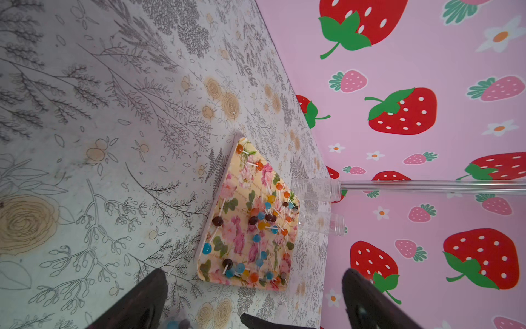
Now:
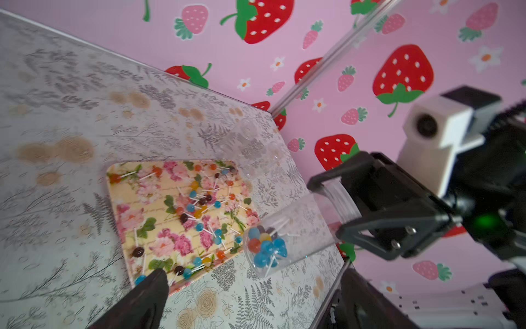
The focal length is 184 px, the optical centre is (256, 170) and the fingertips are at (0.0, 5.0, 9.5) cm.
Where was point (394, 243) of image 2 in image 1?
out of view
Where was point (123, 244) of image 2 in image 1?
[214, 205]
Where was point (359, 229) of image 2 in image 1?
out of view
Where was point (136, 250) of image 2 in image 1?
[216, 219]
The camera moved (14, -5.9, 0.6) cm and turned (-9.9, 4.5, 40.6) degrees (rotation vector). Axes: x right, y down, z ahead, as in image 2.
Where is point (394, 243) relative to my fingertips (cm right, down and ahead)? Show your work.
Same point in image 1: out of view, so can't triangulate
Estimated depth ~ 17.5 cm
Right of the camera ~ 13.2 cm
Down from the camera ~ 6.5 cm
From the fingertips = (right, down, depth) - fingertips = (13.2, 6.5, 17.5) - (0.0, 5.0, 9.5) = (13.2, 1.5, 8.0) cm
Between the fingers? no
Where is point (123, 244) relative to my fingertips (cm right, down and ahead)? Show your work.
Same point in image 1: (214, 205)
Lens distortion: small
With the camera's turn undone = (214, 205) rotated by (9.9, -4.5, -40.6) degrees = (223, 199)
Disparity in x = 223 - 123 = 100 px
Pixels from centre = 223 - 256 = -33 px
Depth = (focal length * move right - pixels from centre * move ahead) / disparity = (184 * 14 - (-33) * 0.6) / 100 = (2576 - (-19.8)) / 100 = 2595.8 / 100 = 26.0 cm
Right of the camera ~ -18.8 cm
Down from the camera ~ 9.7 cm
From the fingertips = (right, down, depth) - fingertips = (-18.8, 9.7, 26.0) - (0.0, 5.0, 9.5) = (-18.8, 4.7, 16.5) cm
Between the fingers? no
